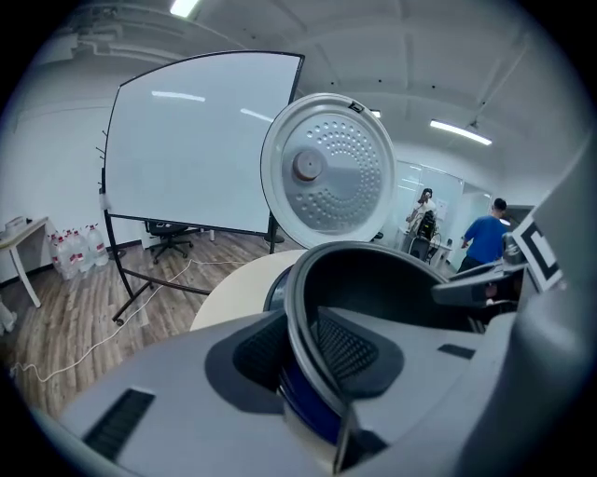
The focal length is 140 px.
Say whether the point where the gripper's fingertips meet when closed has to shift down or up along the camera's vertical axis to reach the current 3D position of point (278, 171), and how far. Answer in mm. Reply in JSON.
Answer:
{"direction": "up", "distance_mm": 145}

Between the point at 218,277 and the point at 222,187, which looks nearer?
the point at 222,187

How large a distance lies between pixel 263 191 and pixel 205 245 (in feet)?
7.868

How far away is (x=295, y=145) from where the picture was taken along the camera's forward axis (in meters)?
0.173

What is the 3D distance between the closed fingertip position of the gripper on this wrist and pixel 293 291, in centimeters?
1.7

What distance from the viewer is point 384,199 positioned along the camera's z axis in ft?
0.841

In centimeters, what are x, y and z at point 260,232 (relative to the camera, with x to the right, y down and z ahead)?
(-17.8, -3.9, 64.2)

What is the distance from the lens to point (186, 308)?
993 mm

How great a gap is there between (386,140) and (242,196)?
0.547 metres

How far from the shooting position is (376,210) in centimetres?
26.2

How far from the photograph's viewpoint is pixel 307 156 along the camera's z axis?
0.582 ft

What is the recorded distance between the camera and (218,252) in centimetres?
193.7

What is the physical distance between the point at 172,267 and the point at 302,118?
2.080m

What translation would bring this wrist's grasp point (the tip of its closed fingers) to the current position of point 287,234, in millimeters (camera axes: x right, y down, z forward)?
(-24, -63, 88)

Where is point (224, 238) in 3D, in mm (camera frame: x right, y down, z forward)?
(-1367, -35, 2404)

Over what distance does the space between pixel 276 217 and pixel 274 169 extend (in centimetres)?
6.4

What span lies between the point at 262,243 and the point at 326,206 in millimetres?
2425

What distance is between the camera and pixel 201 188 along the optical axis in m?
0.531

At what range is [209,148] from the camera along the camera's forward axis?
0.473 meters

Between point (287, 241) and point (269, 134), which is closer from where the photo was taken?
point (269, 134)

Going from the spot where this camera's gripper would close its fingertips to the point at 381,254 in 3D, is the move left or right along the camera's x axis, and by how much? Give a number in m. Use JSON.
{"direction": "right", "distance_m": 0.098}

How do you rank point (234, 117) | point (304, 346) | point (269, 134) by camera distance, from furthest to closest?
1. point (234, 117)
2. point (269, 134)
3. point (304, 346)

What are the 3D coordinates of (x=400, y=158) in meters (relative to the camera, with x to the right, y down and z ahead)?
(2.541, -2.056, 2.761)

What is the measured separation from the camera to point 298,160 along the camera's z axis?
175 millimetres

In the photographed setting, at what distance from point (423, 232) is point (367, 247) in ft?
7.507

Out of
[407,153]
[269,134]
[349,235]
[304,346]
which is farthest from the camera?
[407,153]

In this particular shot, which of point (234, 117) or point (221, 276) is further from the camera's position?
point (221, 276)
